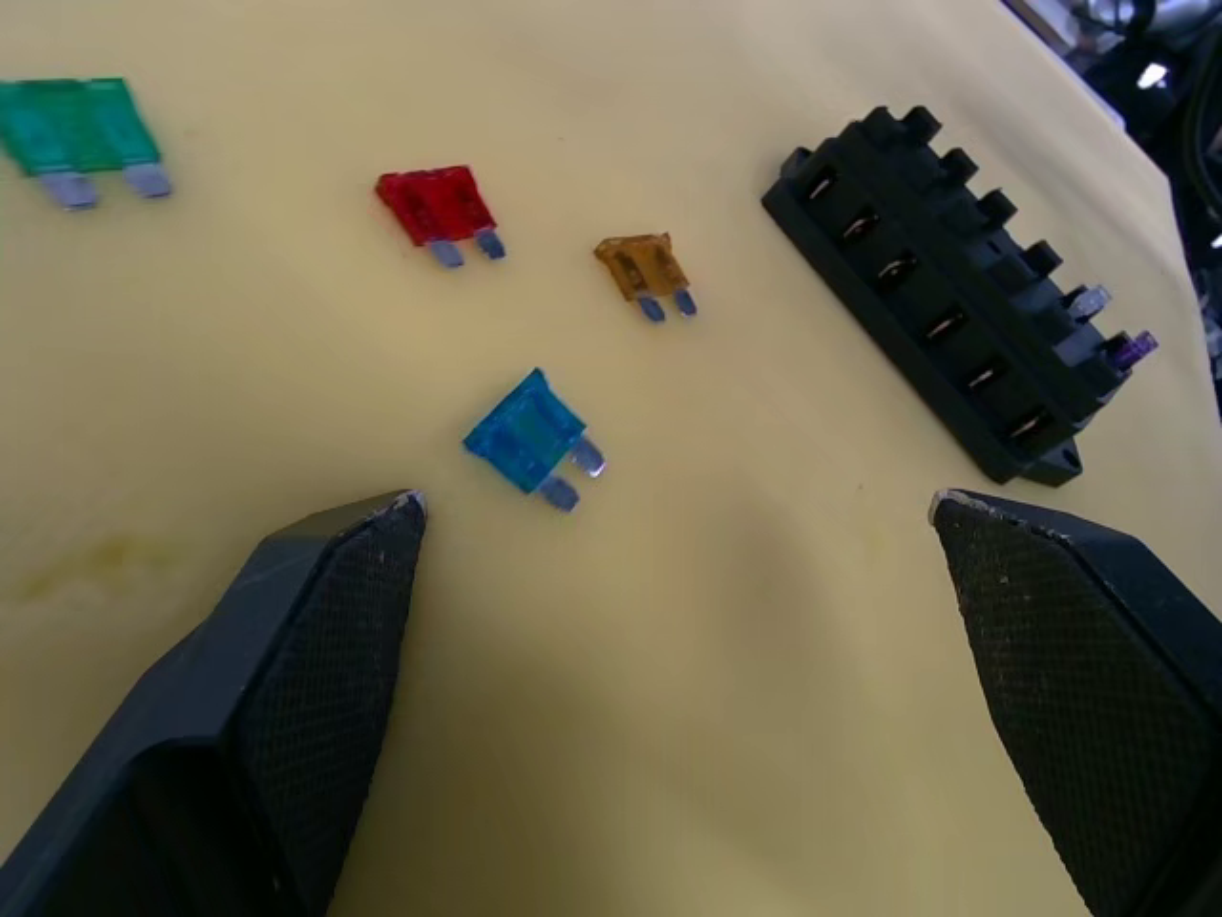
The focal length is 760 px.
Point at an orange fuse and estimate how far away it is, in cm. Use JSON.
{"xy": [638, 266], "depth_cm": 15.3}
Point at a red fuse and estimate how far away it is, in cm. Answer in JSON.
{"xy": [434, 201], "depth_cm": 12.9}
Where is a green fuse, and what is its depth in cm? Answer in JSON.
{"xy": [71, 127], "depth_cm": 10.3}
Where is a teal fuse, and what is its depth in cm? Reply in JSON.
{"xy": [526, 430], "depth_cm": 11.5}
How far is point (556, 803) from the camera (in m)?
0.09
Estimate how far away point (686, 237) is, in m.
0.18
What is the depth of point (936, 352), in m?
0.20
